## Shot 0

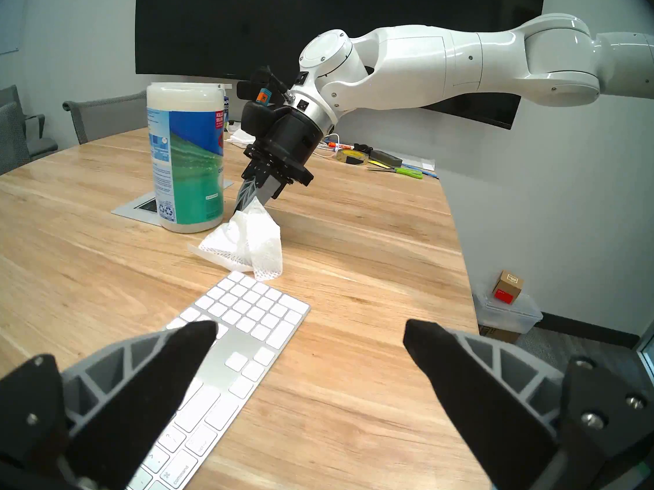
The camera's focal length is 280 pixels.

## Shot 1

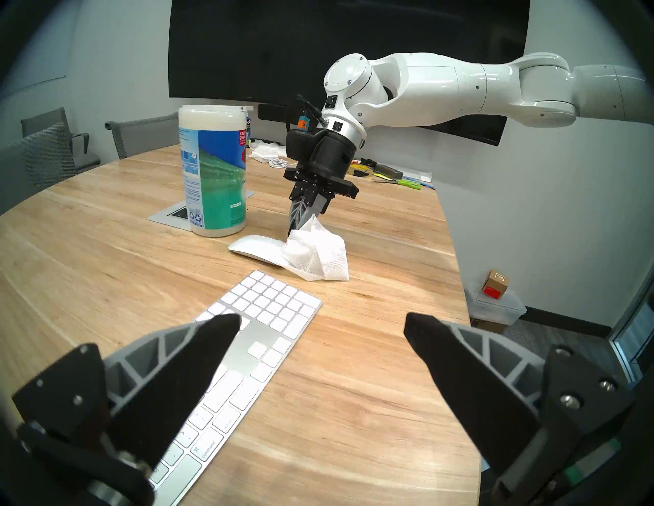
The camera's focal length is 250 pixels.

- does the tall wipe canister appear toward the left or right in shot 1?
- Left.
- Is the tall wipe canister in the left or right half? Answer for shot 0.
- Left.
